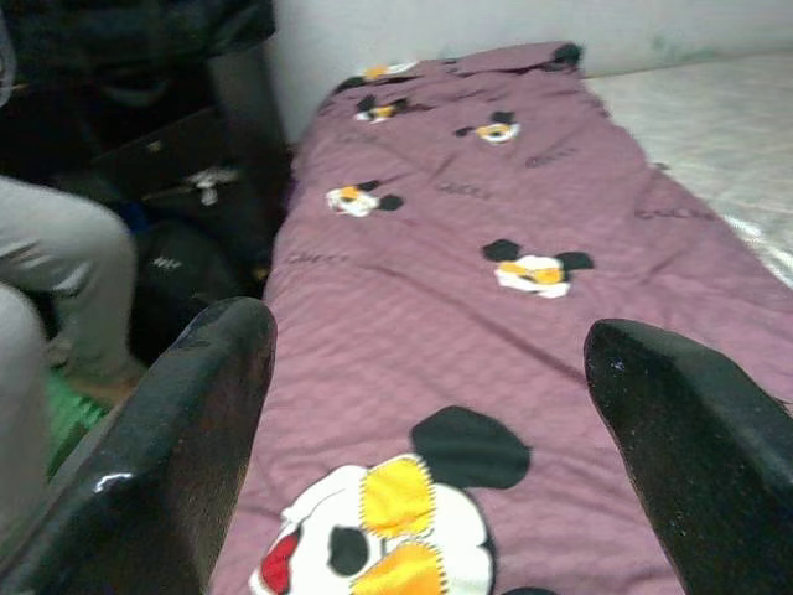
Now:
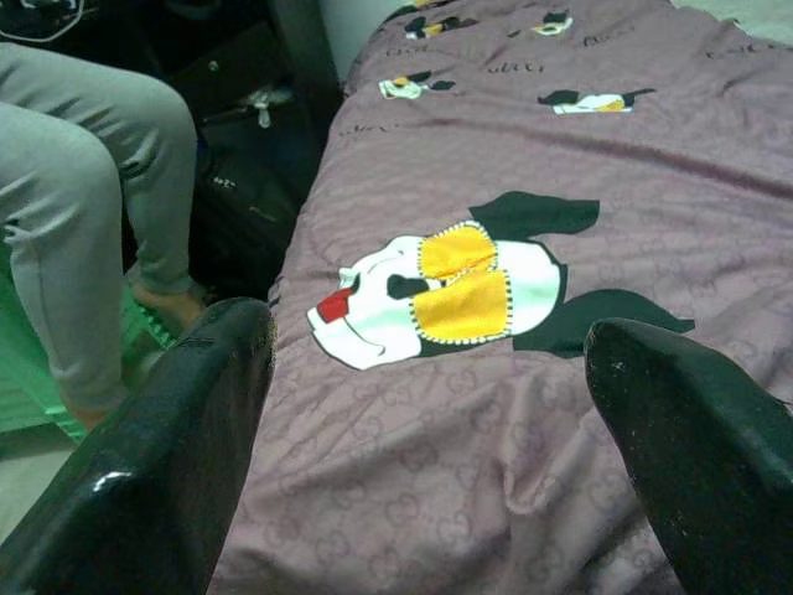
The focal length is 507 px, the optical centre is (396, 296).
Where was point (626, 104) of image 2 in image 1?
[562, 277]
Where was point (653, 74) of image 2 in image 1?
[589, 233]
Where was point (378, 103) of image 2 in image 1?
[327, 218]
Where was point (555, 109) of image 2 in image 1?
[497, 273]
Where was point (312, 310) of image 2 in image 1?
[254, 573]
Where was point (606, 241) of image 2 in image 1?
[535, 510]
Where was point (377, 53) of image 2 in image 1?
[327, 137]
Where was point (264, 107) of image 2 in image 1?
[209, 186]
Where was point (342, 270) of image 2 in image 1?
[285, 512]
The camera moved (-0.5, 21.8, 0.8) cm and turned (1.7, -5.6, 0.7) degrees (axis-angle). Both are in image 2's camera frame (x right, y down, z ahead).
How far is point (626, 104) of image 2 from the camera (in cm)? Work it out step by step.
In image 1: (562, 277)
Lens distortion: small
Without the rotation = (562, 277) rotated by (-1.7, 5.6, -0.7) degrees = (619, 289)
Disparity in y = 289 - 104 = 185 px
Pixels from centre = 289 - 296 = -7 px
Depth = (focal length * move down - pixels from centre * move ahead) / disparity = (507 * 21.8 - (-7) * 0.8) / 185 = (11052.6 - (-5.6)) / 185 = 11058.2 / 185 = 59.8 cm
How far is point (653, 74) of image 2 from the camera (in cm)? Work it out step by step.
In image 1: (589, 233)
Lens distortion: small
Without the rotation = (589, 233) rotated by (-1.7, 5.6, -0.7) degrees = (647, 243)
Disparity in y = 243 - 74 = 169 px
Pixels from centre = 243 - 296 = -53 px
Depth = (focal length * move down - pixels from centre * move ahead) / disparity = (507 * 21.8 - (-53) * 0.8) / 169 = (11052.6 - (-42.4)) / 169 = 11095 / 169 = 65.7 cm
